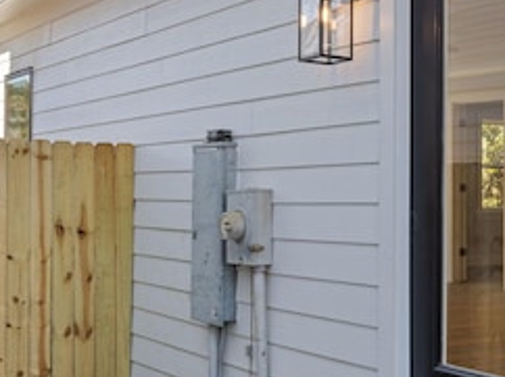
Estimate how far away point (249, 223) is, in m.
4.02
